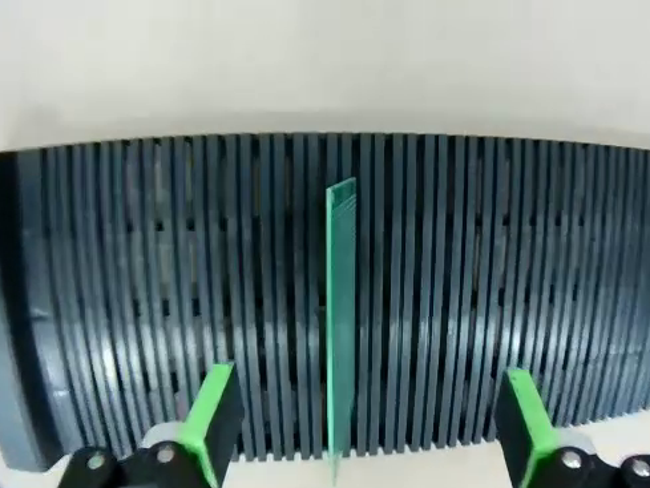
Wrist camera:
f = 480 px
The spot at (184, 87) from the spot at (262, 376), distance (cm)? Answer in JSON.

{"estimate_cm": 15.8}

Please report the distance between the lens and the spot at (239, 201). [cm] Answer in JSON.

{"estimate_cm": 22.6}

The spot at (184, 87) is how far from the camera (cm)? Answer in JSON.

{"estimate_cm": 23.2}

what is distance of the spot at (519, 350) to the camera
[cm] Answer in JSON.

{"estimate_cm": 25.3}

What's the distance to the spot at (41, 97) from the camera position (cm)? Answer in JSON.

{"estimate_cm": 22.5}

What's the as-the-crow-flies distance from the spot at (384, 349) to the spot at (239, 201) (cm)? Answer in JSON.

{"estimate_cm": 10.7}

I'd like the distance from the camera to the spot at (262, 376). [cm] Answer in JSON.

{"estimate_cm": 24.6}

